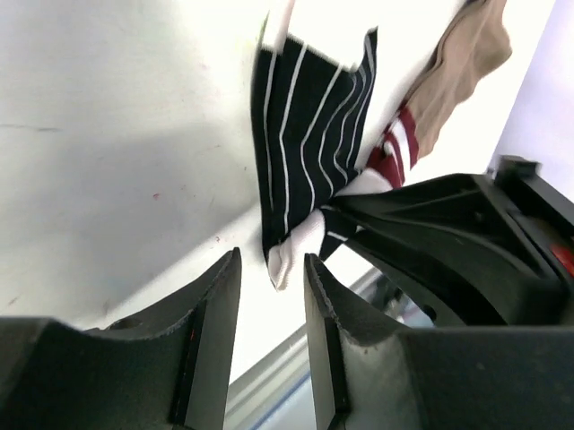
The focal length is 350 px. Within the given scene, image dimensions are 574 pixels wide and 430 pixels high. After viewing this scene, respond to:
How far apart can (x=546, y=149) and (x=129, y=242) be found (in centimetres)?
64.4

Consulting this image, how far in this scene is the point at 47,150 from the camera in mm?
100

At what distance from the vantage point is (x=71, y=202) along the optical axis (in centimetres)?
11.1

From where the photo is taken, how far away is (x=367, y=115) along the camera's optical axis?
0.224 m

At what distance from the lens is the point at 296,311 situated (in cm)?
26.7

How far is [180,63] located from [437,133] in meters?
0.253

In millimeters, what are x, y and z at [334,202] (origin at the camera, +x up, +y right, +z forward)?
(8, 28, 205)

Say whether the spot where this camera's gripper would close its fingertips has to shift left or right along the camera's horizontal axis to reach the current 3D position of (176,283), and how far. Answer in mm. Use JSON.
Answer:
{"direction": "left", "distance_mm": 44}

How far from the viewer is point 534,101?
0.538 meters

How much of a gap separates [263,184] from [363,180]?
7.5cm

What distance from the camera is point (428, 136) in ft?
0.953

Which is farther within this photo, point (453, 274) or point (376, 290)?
point (376, 290)

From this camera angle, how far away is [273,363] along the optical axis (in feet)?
0.893

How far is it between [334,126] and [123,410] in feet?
0.522

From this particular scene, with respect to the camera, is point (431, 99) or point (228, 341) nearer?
point (228, 341)

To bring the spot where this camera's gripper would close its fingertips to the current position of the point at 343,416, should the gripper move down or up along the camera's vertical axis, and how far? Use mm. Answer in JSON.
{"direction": "down", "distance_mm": 18}

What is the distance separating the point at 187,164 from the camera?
138mm

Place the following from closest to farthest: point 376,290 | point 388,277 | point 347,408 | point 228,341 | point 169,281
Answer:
point 347,408, point 228,341, point 169,281, point 388,277, point 376,290

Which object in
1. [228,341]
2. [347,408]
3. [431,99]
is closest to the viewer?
[347,408]

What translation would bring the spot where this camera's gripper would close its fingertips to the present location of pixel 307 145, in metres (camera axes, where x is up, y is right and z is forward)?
(0.053, 0.017, 0.025)

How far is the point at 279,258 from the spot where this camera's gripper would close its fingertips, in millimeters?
37

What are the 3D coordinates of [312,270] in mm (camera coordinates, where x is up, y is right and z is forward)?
(-18, 9, 118)

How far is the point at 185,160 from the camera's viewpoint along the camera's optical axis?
137mm

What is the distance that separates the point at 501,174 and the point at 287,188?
11.0 centimetres

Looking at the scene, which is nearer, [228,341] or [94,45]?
[94,45]

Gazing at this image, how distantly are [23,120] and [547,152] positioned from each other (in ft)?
2.215

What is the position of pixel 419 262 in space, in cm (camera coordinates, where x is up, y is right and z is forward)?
(-2.3, 6.8, 17.8)
